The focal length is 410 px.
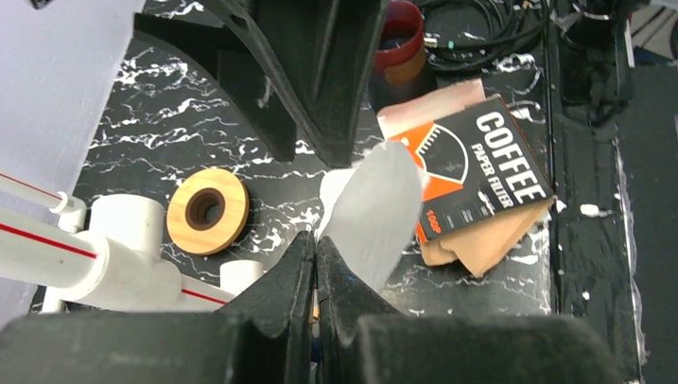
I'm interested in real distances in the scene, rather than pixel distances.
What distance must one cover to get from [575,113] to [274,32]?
0.440 meters

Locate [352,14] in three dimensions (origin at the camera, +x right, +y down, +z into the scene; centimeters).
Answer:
(0.6, -8.0, 18.4)

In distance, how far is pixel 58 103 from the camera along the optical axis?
2.092 feet

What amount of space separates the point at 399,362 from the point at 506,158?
439mm

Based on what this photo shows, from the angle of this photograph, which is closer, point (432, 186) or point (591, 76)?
point (432, 186)

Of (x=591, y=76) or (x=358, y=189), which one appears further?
(x=591, y=76)

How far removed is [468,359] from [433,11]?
641mm

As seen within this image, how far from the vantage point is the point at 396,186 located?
16.6 centimetres

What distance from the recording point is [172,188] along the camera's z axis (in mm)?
602

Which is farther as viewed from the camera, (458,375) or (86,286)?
(86,286)

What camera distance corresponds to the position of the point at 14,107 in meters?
0.573

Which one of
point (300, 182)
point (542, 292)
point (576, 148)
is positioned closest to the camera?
point (542, 292)

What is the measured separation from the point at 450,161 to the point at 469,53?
0.184 m

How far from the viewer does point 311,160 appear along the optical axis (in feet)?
1.827

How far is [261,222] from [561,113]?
39.3 cm

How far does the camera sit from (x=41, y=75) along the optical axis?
611 millimetres

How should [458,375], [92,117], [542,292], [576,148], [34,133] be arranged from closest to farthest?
[458,375] → [542,292] → [576,148] → [34,133] → [92,117]

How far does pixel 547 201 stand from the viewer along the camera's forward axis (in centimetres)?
40.7

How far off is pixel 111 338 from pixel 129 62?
83.8 centimetres

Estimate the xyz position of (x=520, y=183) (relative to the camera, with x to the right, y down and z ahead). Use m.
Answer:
(0.183, -0.008, 0.419)

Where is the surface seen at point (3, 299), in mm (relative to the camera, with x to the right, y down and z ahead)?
(-496, 159, 574)

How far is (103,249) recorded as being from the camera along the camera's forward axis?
18.5 centimetres

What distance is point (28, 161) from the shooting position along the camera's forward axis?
1.949 feet
